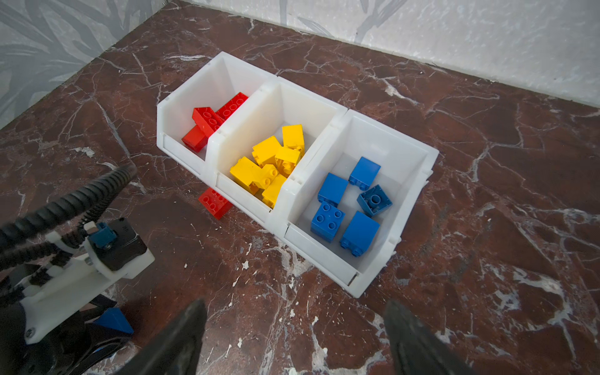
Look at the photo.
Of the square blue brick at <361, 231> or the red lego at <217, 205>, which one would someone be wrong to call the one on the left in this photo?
the square blue brick
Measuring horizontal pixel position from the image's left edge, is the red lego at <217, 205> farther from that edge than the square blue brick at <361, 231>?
no
